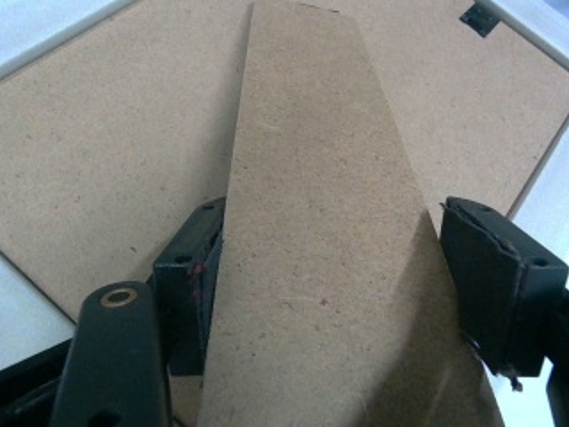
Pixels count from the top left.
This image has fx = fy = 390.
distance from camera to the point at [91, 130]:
0.16 m
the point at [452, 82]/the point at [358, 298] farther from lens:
The point at [452, 82]
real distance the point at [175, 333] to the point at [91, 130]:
0.11 m
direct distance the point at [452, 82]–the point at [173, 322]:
0.17 m
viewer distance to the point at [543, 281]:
0.07 m
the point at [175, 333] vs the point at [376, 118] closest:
The point at [175, 333]
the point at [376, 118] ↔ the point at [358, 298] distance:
0.08 m
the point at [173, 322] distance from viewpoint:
0.07 m
